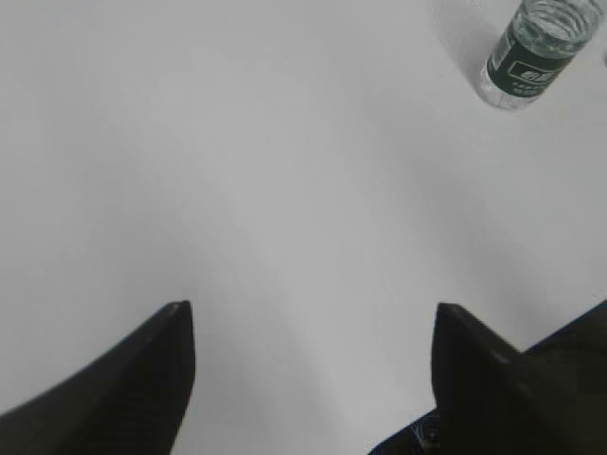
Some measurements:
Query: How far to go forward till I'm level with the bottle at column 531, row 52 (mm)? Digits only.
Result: 289
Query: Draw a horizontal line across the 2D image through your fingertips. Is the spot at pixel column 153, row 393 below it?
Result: Yes.
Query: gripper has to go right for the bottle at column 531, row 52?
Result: Yes.
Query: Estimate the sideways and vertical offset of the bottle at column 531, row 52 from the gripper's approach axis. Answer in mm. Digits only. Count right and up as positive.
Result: (174, 57)
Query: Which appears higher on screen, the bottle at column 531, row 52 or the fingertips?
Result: The bottle at column 531, row 52.
